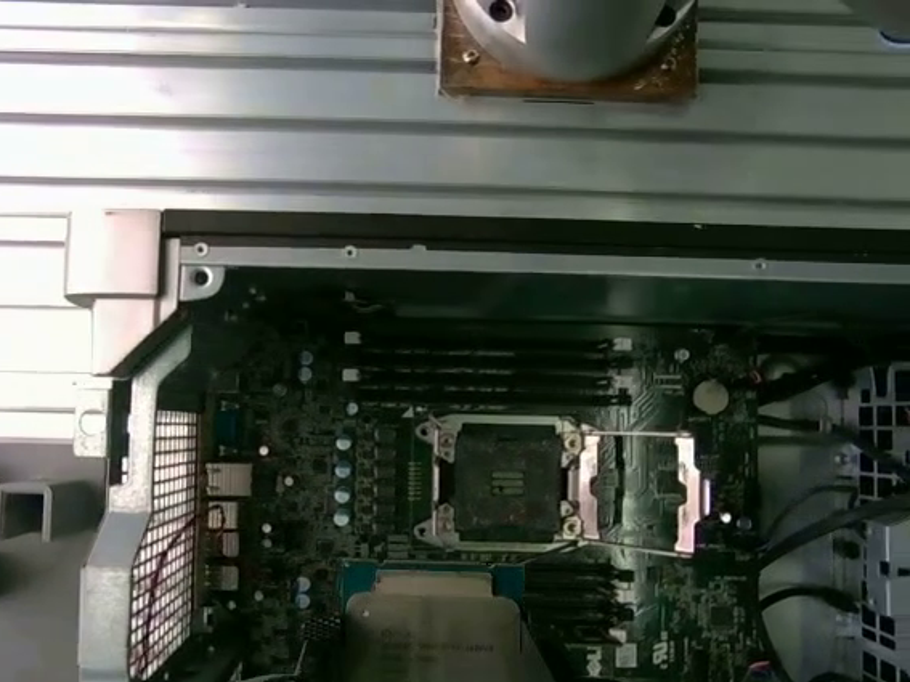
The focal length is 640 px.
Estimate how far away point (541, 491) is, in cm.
35.3
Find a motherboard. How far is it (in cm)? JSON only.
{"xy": [573, 456], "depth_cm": 35.2}
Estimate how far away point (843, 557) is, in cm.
36.7
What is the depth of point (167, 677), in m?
0.280
